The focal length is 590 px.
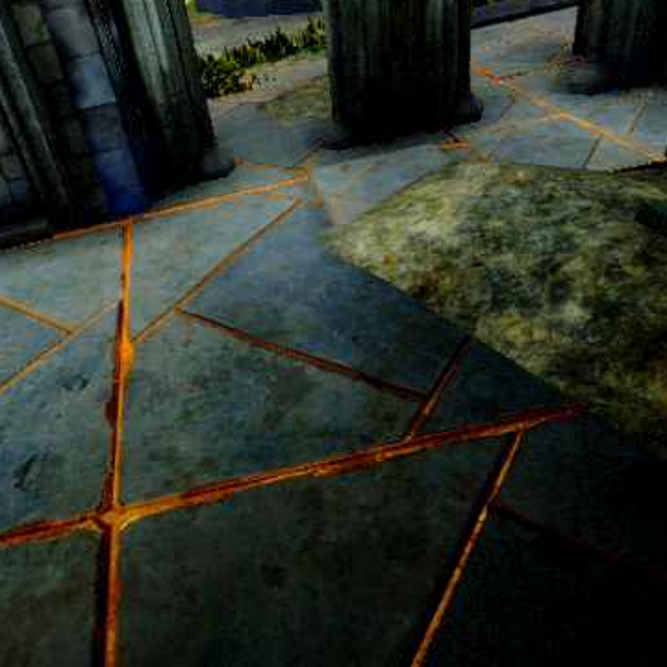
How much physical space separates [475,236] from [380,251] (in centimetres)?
54

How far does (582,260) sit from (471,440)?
1.10 meters

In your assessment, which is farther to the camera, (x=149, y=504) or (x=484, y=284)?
(x=484, y=284)

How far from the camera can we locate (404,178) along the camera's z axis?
4.44 m

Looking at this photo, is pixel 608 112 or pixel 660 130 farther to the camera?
pixel 608 112

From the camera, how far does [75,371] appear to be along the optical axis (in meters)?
3.08

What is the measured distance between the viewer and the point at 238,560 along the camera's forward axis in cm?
220

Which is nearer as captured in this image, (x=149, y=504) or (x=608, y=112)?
(x=149, y=504)

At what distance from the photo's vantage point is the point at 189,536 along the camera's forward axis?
2284 millimetres

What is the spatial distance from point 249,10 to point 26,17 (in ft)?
34.2

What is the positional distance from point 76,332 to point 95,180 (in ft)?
4.86

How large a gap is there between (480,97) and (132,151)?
328cm

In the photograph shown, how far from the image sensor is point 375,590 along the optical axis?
2.11 metres

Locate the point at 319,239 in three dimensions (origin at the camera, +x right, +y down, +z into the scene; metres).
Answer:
(-0.11, -0.63, 3.90)

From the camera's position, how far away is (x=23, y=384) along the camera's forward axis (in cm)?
303

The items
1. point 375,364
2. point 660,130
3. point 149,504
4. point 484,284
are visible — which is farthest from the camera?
point 660,130

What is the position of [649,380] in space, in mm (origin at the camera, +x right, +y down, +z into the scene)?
(1216, 168, 2620)

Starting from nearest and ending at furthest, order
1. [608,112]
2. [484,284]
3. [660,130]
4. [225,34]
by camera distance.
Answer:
[484,284]
[660,130]
[608,112]
[225,34]

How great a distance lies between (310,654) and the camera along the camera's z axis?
6.42ft

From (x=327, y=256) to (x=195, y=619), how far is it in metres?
2.26

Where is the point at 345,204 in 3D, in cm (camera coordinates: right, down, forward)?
(6, -93, 423)

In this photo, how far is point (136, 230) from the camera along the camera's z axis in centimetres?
428

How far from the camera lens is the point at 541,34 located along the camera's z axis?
6.86m
